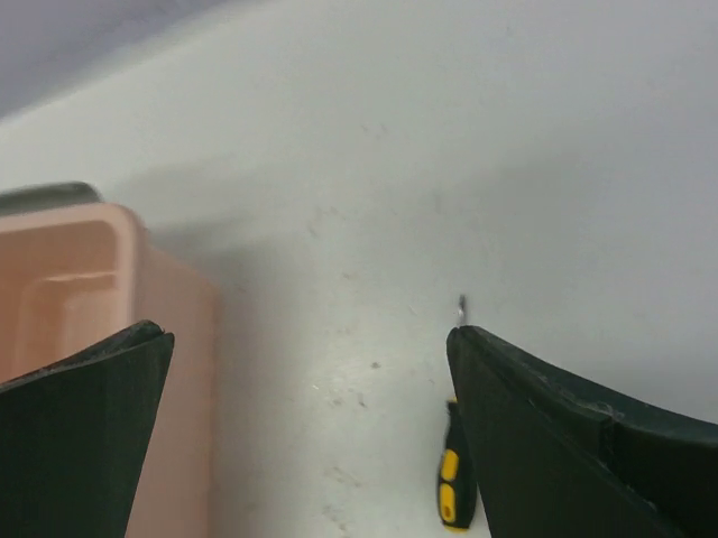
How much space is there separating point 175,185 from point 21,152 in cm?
20.4

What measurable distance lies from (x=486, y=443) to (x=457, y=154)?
299mm

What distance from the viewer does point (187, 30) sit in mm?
466

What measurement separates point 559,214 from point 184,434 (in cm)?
30.9

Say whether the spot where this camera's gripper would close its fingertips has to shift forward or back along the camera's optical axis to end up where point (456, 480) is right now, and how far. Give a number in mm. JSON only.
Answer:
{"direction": "forward", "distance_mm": 170}

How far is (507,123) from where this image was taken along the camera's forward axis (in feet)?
1.25

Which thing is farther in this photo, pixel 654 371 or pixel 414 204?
pixel 414 204

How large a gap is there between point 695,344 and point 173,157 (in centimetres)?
43.1

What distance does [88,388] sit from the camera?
9.2 centimetres

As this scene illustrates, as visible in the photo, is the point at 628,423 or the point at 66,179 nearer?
the point at 628,423

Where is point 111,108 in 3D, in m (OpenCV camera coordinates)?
(-0.251, -0.163, 0.470)

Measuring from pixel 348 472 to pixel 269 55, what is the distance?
1.189 ft

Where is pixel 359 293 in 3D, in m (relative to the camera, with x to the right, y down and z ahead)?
(-0.001, 0.019, 0.379)

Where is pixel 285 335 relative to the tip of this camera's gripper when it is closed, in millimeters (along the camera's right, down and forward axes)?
(-42, 35, 236)

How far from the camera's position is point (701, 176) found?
344mm

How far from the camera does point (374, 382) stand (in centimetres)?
36.3

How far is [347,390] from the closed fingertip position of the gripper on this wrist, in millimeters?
230

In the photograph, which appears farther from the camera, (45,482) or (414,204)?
(414,204)

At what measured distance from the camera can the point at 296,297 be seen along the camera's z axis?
0.39 m

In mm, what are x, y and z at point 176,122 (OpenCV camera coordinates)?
(-174, -139, 448)

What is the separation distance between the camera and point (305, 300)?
0.39 m

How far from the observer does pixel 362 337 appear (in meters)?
0.37

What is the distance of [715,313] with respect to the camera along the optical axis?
0.33 metres

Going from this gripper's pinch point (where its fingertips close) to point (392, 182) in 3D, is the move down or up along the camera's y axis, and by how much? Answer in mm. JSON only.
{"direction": "up", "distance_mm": 87}

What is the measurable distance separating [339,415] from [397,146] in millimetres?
215

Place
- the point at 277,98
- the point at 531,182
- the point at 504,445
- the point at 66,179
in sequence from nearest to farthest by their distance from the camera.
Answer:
1. the point at 504,445
2. the point at 531,182
3. the point at 277,98
4. the point at 66,179

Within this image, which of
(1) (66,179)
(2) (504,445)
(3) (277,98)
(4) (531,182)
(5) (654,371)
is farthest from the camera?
(1) (66,179)
